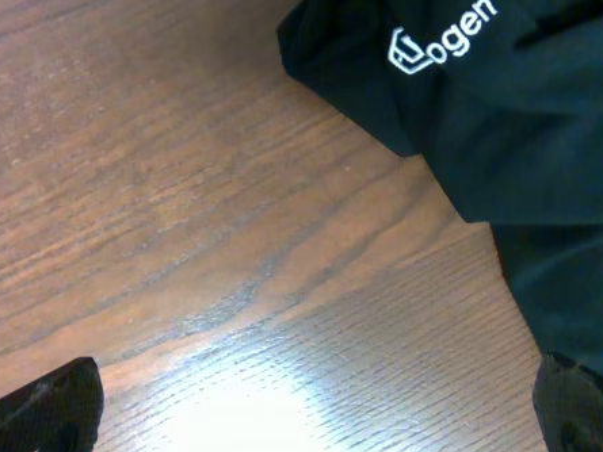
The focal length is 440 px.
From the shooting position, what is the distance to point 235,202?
235 mm

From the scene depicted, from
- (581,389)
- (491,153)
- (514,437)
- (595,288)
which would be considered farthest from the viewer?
(514,437)

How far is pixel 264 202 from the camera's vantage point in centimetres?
23.6

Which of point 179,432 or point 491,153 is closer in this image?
point 491,153

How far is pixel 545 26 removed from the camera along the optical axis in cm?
19.1

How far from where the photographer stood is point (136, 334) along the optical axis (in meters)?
0.235

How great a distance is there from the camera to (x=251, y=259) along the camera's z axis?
237 millimetres

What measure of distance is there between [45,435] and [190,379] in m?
0.164

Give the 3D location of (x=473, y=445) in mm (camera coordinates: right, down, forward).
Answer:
(99, 126, 246)

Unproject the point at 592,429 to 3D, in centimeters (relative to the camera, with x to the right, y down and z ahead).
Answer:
(5.0, 3.5, 7.3)

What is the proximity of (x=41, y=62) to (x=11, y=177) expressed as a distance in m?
0.061

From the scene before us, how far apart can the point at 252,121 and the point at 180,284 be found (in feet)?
0.312

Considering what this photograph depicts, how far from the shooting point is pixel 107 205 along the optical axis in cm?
23.2

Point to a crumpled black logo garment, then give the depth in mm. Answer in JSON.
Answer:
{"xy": [590, 138], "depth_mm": 204}

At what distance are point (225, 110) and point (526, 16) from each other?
0.145 m

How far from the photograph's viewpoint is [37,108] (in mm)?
228

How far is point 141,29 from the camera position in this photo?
0.229 meters
